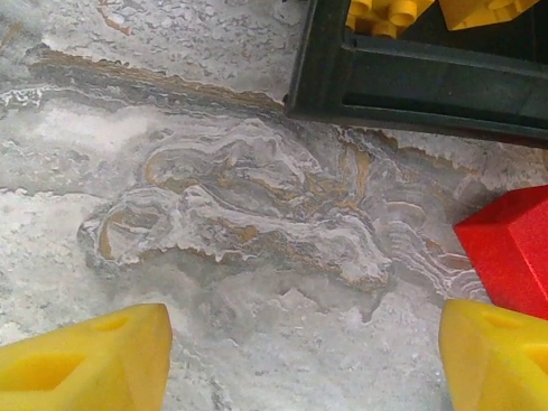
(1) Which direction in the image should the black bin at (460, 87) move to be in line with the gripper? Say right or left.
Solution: left
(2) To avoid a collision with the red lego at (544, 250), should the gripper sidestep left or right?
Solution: left
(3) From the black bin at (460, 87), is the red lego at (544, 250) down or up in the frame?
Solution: down
